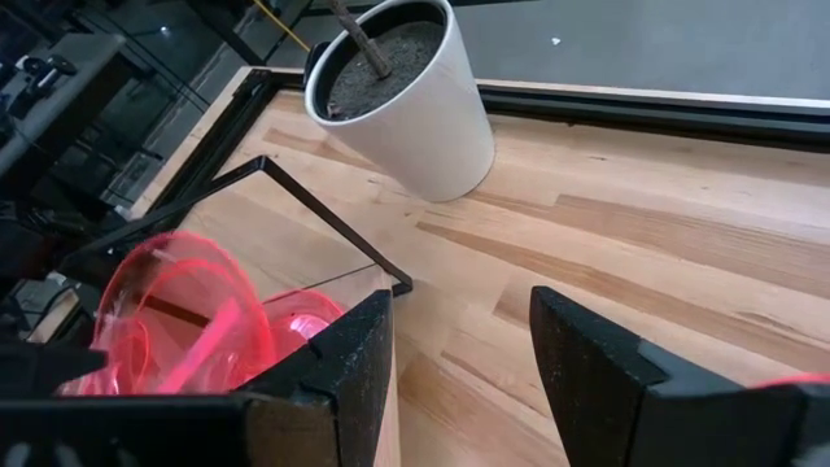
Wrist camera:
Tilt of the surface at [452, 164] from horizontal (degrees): 83
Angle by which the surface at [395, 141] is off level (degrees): 80
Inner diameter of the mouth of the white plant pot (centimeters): 12.1
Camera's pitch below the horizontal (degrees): 48
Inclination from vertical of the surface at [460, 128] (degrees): 7
